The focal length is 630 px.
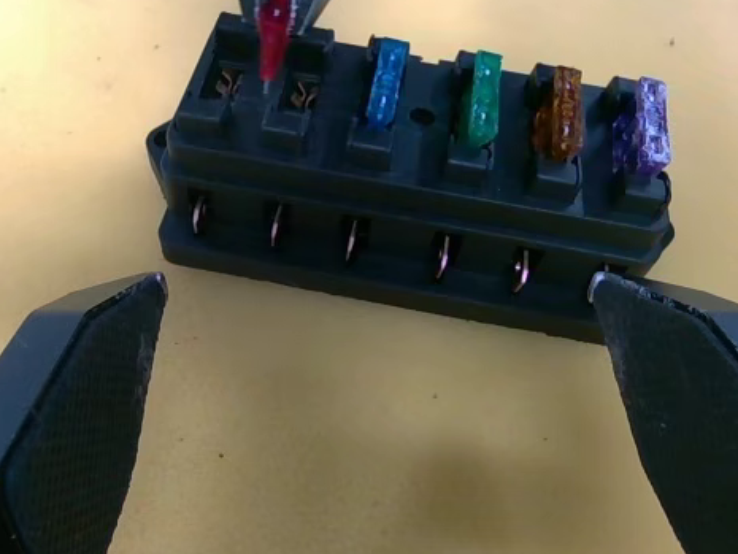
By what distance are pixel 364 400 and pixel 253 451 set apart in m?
0.02

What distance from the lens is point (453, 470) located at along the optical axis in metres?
0.12

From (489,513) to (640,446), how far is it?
32 millimetres

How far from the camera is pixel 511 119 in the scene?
127mm

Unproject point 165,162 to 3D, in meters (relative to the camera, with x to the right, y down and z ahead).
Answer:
(-0.040, -0.023, 0.119)

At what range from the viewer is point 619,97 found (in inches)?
4.95

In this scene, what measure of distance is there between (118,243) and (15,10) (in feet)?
0.29

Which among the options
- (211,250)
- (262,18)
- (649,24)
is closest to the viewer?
(262,18)

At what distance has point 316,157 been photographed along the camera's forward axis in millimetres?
114

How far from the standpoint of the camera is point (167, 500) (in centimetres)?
10.7

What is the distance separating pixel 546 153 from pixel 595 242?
19 millimetres

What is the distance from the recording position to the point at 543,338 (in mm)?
132

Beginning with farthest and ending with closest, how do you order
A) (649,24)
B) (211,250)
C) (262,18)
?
(649,24) → (211,250) → (262,18)

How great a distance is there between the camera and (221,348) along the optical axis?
0.404 feet

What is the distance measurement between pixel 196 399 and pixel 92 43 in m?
0.11

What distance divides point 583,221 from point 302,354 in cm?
5.9

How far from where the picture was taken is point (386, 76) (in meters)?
0.12

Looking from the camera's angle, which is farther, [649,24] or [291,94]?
[649,24]

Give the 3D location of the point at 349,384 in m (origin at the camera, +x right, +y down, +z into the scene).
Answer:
(-0.004, 0.021, 0.122)

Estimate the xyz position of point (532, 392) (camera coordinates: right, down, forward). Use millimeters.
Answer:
(32, 22, 125)

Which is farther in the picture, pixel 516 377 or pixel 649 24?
pixel 649 24

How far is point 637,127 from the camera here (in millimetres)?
118

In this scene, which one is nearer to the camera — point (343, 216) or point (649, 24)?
point (343, 216)
